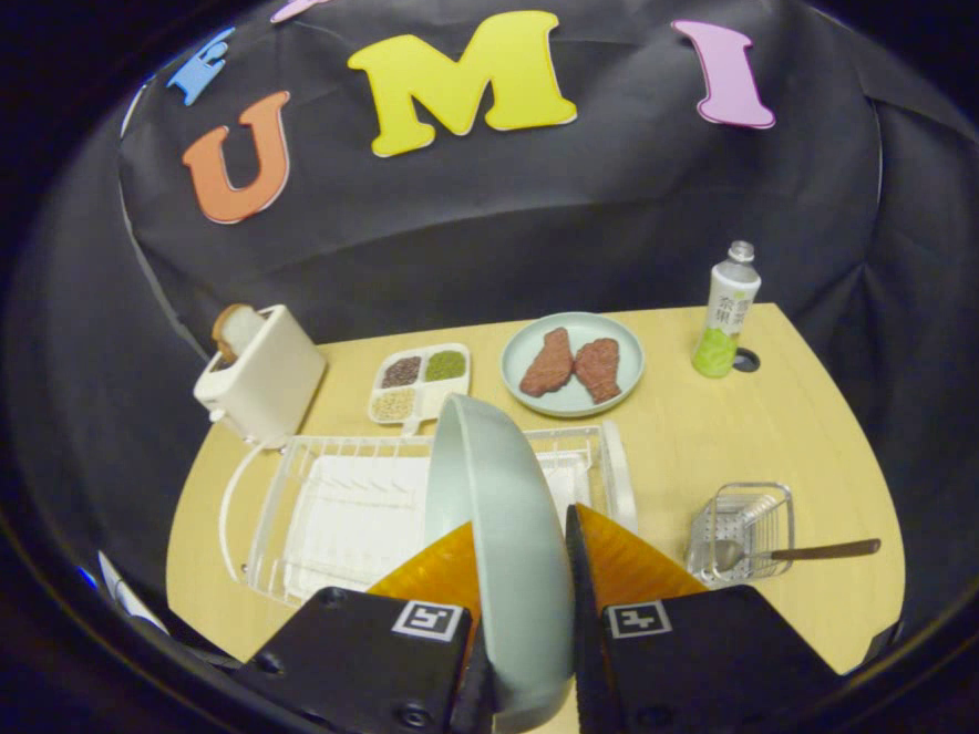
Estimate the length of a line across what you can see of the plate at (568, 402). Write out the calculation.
Physical size ≈ 20.4 cm
Opposite edges: (501, 364), (642, 364)
Size in the image = 642 - 501 = 141 px
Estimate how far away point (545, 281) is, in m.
0.656
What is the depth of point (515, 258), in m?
0.617
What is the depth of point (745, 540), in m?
0.270
